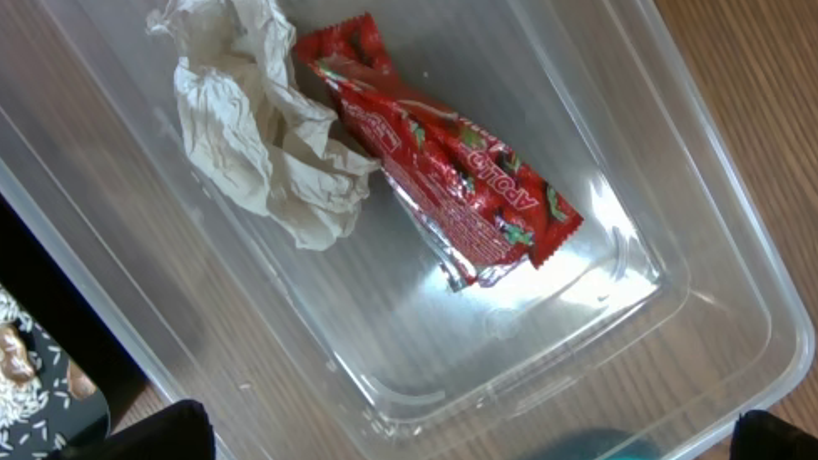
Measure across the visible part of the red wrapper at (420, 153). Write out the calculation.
Physical size ~ 13.0 cm
Opposite edges: (304, 37), (525, 258)
Size in pixels = sqrt((525 - 304)**2 + (258 - 37)**2) = 313 px
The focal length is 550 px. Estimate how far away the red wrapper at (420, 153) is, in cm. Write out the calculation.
Depth = focal length * physical size / size in pixels = 550 * 13.0 / 313 = 22.8 cm
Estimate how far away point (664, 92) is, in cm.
26.4
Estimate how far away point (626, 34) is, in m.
0.259
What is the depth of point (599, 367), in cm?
28.9
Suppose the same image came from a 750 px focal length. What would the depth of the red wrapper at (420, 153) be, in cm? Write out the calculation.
Depth = focal length * physical size / size in pixels = 750 * 13.0 / 313 = 31.2 cm
